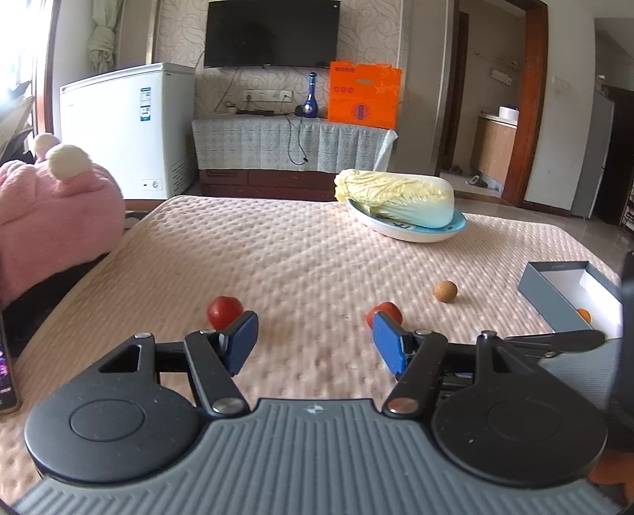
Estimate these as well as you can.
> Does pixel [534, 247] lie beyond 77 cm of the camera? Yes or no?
No
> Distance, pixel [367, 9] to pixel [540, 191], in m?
Around 2.236 m
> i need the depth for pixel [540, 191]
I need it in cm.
Around 221.9 cm
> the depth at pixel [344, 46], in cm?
Around 171.2 cm
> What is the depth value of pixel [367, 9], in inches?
Around 61.5 in
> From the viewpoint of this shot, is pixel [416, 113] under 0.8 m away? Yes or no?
No
